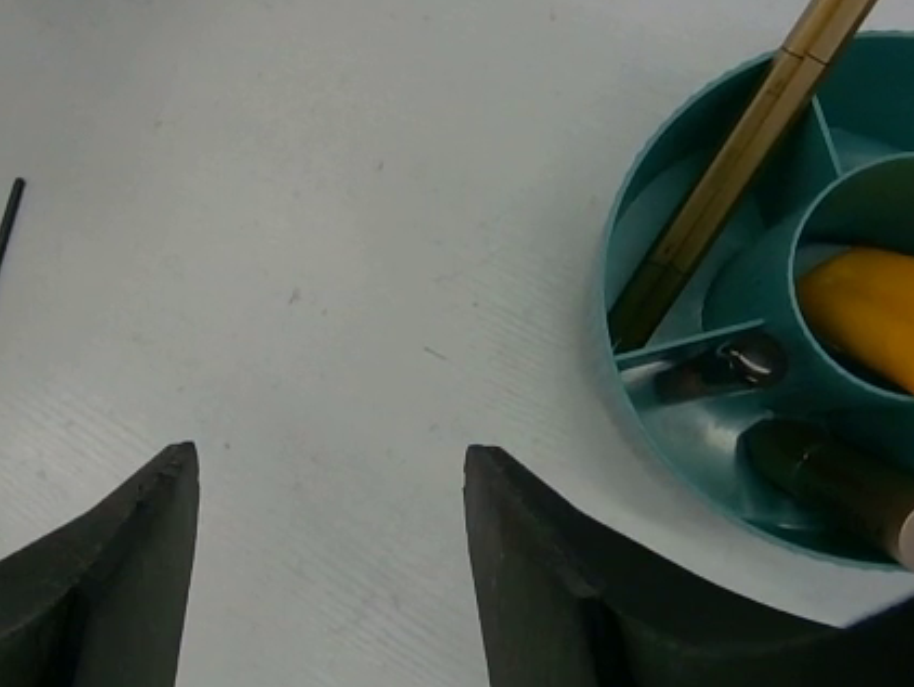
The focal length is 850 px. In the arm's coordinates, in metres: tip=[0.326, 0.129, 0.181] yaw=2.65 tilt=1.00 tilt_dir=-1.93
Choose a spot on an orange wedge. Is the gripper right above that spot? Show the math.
Orange wedge: pixel (912, 328)
Spot straight below the gripper: (428, 461)
Offset right in the picture ≈ 0.132 m
Offset up in the picture ≈ 0.032 m
Picture right, in the arm's axes = (cos(yaw), sin(yaw)) = (cos(2.65), sin(2.65)) = (-0.882, 0.472)
Picture up, in the arm's axes = (-sin(yaw), cos(yaw)) = (-0.472, -0.882)
Move = offset right × picture right + offset up × picture up = 0.132 × (-0.882, 0.472) + 0.032 × (-0.472, -0.882) = (-0.132, 0.034) m
Target = tip + move = (0.326, 0.129) + (-0.132, 0.034) = (0.194, 0.163) m
Length of the move = √((-0.132)² + 0.034²) = 0.136 m
Lined up (within 0.02 m)? 0.136 ≥ 0.02, so no
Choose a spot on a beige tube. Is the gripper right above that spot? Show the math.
Beige tube: pixel (858, 495)
Spot straight below the gripper: (428, 461)
Offset right in the picture ≈ 0.123 m
Offset up in the picture ≈ -0.010 m
Picture right, in the arm's axes = (cos(yaw), sin(yaw)) = (cos(2.65), sin(2.65)) = (-0.882, 0.472)
Picture up, in the arm's axes = (-sin(yaw), cos(yaw)) = (-0.472, -0.882)
Move = offset right × picture right + offset up × picture up = 0.123 × (-0.882, 0.472) + (-0.010) × (-0.472, -0.882) = (-0.104, 0.067) m
Target = tip + move = (0.326, 0.129) + (-0.104, 0.067) = (0.222, 0.196) m
Length of the move = √((-0.104)² + 0.067²) = 0.124 m
Lined up (within 0.02 m)? 0.124 ≥ 0.02, so no
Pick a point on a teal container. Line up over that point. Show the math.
Teal container: pixel (728, 289)
Spot straight below the gripper: (428, 461)
Offset right in the picture ≈ 0.100 m
Offset up in the picture ≈ 0.052 m
Picture right, in the arm's axes = (cos(yaw), sin(yaw)) = (cos(2.65), sin(2.65)) = (-0.882, 0.472)
Picture up, in the arm's axes = (-sin(yaw), cos(yaw)) = (-0.472, -0.882)
Move = offset right × picture right + offset up × picture up = 0.100 × (-0.882, 0.472) + 0.052 × (-0.472, -0.882) = (-0.113, 0.001) m
Target = tip + move = (0.326, 0.129) + (-0.113, 0.001) = (0.213, 0.130) m
Length of the move = √((-0.113)² + 0.001²) = 0.113 m
Lined up before the move (within 0.02 m)? 0.113 ≥ 0.02, so no
